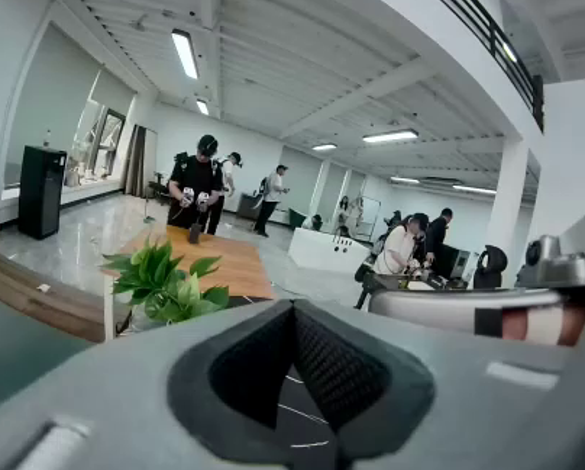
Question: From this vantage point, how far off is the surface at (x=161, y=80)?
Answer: 3.70 m

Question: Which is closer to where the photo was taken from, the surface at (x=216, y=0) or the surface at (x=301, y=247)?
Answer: the surface at (x=216, y=0)

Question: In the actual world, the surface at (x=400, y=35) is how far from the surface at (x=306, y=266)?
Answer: 3.91 m

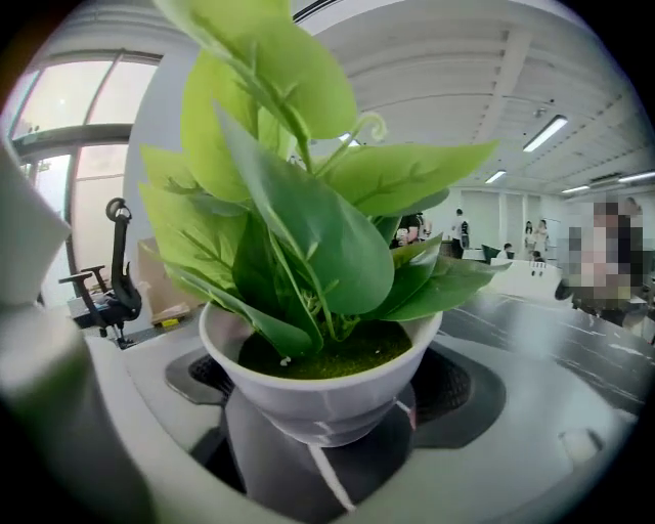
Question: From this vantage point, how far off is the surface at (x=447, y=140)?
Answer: 2.07 m

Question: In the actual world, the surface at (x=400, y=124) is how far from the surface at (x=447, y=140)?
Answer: 1.14 m

